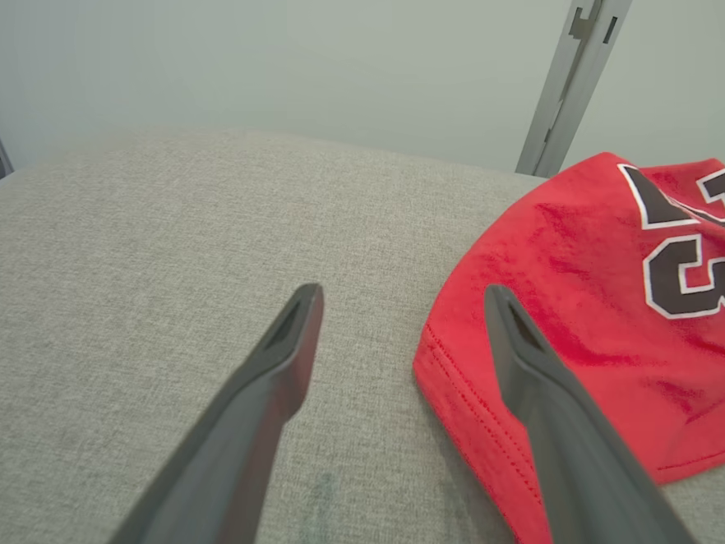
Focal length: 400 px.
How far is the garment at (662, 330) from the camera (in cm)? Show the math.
Actual size ≈ 15.9 cm
Edge pixels: (593, 157), (716, 464)
Size in pixels = √((716 − 593)² + (464 − 157)²) = 331 px
Depth = focal length × actual size / size in pixels = 400 × 15.9 / 331 = 19.2 cm
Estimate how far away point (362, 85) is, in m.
0.63
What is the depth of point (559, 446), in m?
0.07
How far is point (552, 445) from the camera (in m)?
0.07
